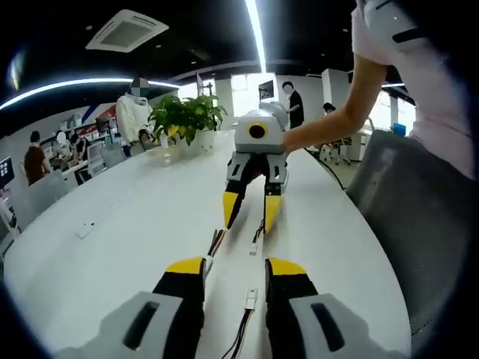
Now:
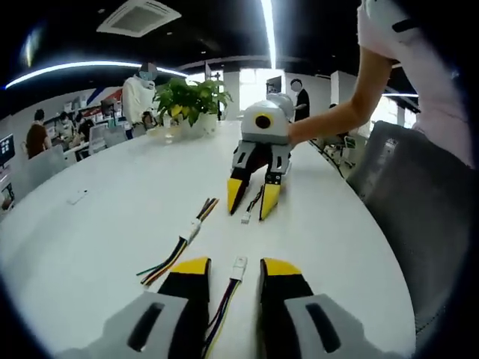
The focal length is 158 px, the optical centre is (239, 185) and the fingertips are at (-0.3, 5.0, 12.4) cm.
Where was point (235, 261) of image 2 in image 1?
[247, 293]
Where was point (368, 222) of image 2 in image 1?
[366, 233]
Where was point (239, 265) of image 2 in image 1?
[251, 296]
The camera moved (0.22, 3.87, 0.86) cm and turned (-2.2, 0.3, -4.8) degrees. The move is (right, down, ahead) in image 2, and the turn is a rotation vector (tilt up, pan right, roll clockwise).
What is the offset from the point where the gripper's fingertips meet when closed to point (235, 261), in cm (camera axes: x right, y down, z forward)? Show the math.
In image 1: (247, 293)
Lens distortion: too large to triangulate
Estimated depth: about 13.8 cm
Right of the camera: about -0.4 cm
Down from the camera: about 7.2 cm
From the fingertips = (right, down, depth) - fingertips = (-0.4, 7.2, 13.8) - (-0.3, 5.0, 12.4) = (-0.1, 2.2, 1.4) cm
Would the fingertips close on that exact spot? no
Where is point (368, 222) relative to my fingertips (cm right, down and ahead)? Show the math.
In image 1: (366, 233)
Lens distortion: too large to triangulate
Estimated depth: about 17.3 cm
Right of the camera: about 19.6 cm
Down from the camera: about 5.6 cm
From the fingertips = (right, down, depth) - fingertips = (19.6, 5.6, 17.3) - (-0.3, 5.0, 12.4) = (19.9, 0.6, 4.9) cm
Would the fingertips close on that exact spot? no
